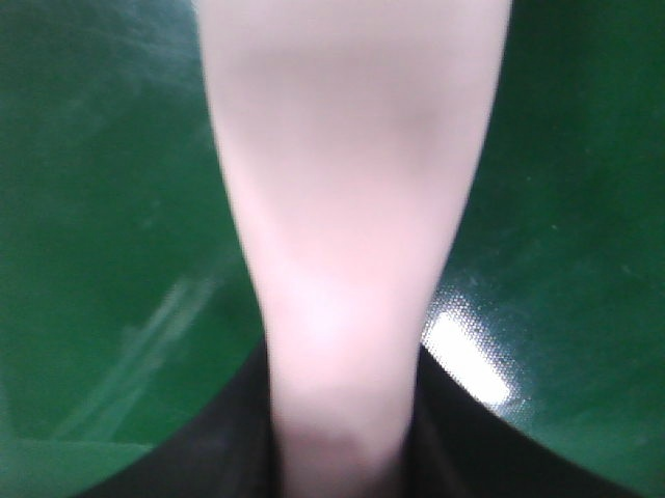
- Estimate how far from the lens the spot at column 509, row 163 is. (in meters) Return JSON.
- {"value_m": 0.132}
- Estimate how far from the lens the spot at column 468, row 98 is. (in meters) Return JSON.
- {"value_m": 0.089}
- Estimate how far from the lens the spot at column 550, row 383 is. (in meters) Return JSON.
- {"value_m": 0.162}
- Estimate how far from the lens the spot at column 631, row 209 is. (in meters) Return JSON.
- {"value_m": 0.135}
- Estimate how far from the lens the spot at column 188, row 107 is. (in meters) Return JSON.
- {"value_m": 0.134}
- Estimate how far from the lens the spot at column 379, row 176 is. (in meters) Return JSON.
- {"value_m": 0.073}
